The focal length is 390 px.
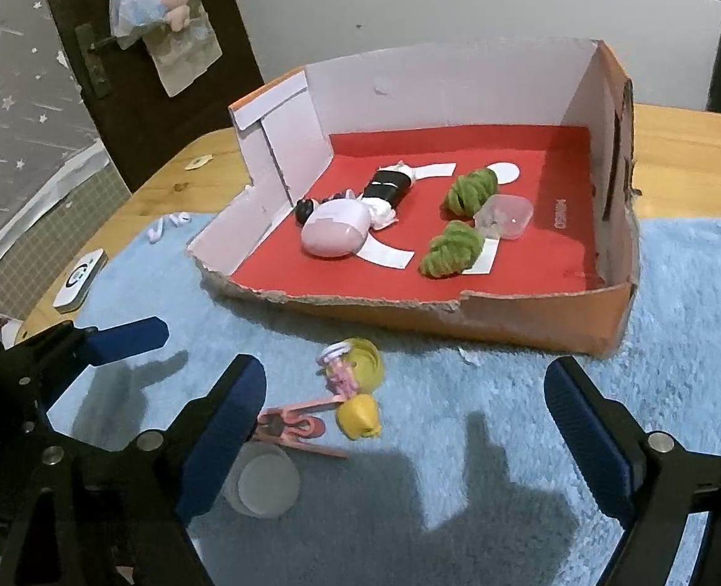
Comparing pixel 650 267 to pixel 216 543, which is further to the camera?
pixel 650 267

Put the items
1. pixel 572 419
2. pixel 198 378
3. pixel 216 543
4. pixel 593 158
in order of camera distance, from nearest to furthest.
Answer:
pixel 572 419
pixel 216 543
pixel 198 378
pixel 593 158

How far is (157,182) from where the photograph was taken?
1.881 ft

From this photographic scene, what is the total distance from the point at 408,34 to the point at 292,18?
0.495 m

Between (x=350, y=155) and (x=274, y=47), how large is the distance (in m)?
1.386

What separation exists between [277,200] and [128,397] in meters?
0.214

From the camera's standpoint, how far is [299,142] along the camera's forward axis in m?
0.348

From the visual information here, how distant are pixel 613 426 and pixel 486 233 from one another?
19.2 cm

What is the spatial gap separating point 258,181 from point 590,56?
292mm

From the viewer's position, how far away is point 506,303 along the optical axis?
0.147 metres

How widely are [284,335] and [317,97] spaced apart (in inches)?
9.57

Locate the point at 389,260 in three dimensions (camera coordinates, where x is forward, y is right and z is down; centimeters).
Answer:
(25.8, 1.9, -2.2)

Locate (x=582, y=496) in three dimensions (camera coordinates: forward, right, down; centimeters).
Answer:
(12.9, 9.1, 9.0)

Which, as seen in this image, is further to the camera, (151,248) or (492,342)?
(151,248)

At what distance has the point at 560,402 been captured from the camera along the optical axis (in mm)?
96

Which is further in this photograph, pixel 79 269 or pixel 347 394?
pixel 79 269

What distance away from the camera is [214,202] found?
1.424 ft

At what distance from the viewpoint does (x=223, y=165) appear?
0.514 metres

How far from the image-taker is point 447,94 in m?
0.298

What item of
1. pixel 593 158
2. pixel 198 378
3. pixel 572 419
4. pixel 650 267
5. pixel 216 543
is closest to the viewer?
pixel 572 419

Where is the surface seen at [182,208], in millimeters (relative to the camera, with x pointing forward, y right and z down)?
(458, -235, -104)

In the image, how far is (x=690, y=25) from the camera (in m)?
0.636

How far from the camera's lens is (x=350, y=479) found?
0.171 m
